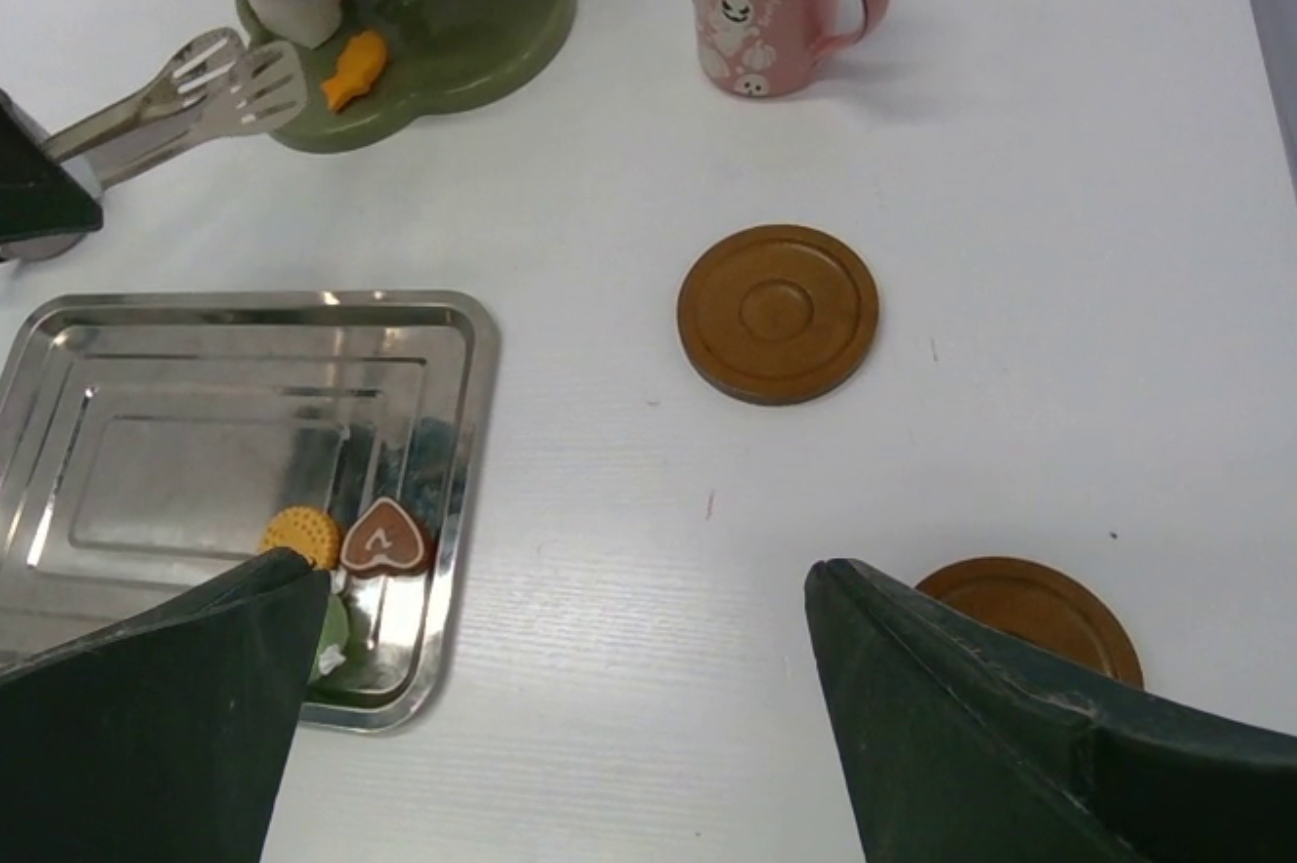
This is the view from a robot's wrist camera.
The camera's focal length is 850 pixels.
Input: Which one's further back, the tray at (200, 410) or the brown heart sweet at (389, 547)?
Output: The tray is deeper.
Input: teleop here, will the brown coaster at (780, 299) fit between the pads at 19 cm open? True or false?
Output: True
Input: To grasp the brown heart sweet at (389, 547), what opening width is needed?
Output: That'd be about 4.4 cm.
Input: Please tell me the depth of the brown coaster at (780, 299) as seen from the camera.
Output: 46.8 cm.
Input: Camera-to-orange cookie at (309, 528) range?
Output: The depth is 47.6 cm.
